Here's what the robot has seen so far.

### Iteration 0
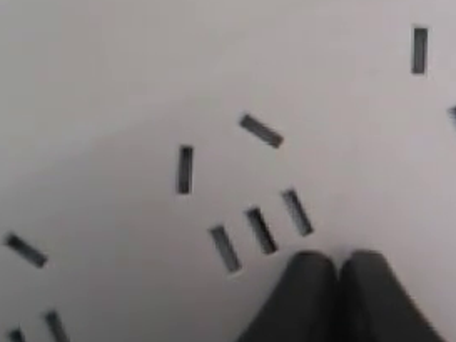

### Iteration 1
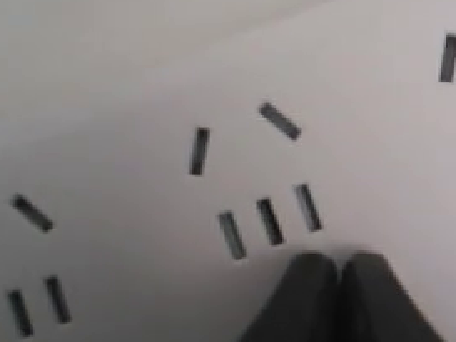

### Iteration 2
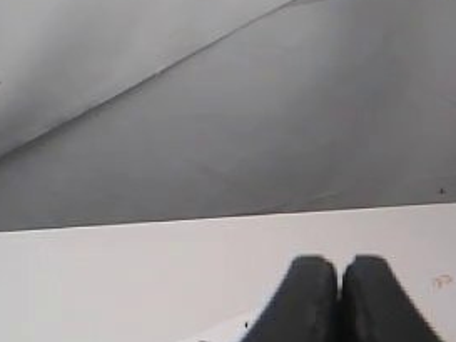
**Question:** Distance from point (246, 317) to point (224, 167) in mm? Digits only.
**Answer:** 499

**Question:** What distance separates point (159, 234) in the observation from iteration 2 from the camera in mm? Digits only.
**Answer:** 730

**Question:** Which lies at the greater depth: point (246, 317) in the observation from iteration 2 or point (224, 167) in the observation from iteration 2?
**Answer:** point (224, 167) in the observation from iteration 2

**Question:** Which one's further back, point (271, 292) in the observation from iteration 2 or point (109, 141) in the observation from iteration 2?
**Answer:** point (109, 141) in the observation from iteration 2

